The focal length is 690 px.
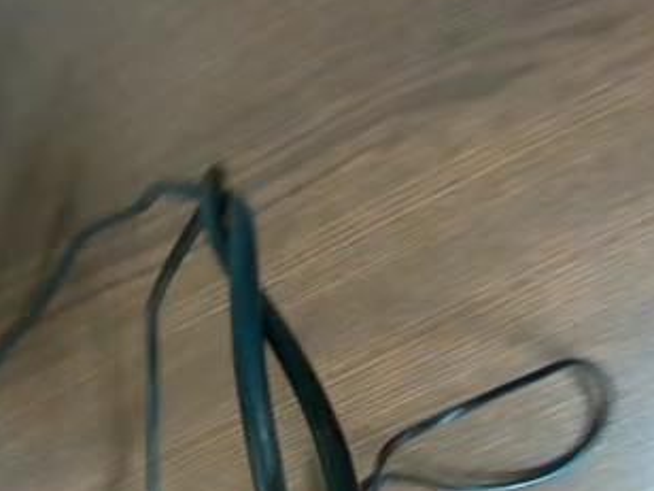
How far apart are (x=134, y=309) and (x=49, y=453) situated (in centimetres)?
7.2

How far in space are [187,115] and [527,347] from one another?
0.562ft

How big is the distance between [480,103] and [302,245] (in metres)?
0.093

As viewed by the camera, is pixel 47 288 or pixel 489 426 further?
pixel 47 288

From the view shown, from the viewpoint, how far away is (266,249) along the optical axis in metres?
0.288

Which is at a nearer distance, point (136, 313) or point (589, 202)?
point (589, 202)

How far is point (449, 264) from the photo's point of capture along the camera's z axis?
10.80 inches

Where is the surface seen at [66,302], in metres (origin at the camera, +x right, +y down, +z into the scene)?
(-0.111, 0.025, 0.300)

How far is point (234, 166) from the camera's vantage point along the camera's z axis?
29.5 cm

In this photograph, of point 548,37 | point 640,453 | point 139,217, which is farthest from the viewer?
point 139,217

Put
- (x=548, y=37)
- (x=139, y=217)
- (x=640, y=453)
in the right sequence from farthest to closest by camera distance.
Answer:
(x=139, y=217)
(x=548, y=37)
(x=640, y=453)

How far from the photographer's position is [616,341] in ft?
0.851

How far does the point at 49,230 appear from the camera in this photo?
306 mm

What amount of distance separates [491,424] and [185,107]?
183mm

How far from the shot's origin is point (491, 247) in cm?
27.2

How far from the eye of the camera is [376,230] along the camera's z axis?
28.1 centimetres

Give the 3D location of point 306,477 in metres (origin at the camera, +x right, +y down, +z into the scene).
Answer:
(-0.008, 0.094, 0.275)

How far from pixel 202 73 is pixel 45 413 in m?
0.160

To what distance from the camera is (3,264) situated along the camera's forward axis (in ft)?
1.010

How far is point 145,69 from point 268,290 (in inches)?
4.38

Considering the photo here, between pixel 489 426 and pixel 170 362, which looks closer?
pixel 489 426

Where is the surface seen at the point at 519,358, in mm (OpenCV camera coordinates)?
(76, 44, 265)

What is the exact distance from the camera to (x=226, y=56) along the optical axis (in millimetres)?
302
